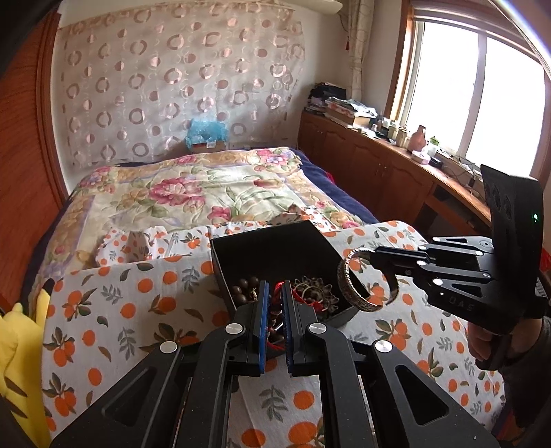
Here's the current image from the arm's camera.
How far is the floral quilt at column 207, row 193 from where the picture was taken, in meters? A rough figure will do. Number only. 0.91
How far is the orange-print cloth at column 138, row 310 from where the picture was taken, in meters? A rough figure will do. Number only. 0.20
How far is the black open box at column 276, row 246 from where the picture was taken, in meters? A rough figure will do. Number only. 0.26
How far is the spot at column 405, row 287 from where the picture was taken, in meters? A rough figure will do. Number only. 0.28
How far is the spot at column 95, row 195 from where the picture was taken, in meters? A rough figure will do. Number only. 0.75
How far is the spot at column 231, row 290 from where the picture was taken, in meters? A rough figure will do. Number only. 0.22
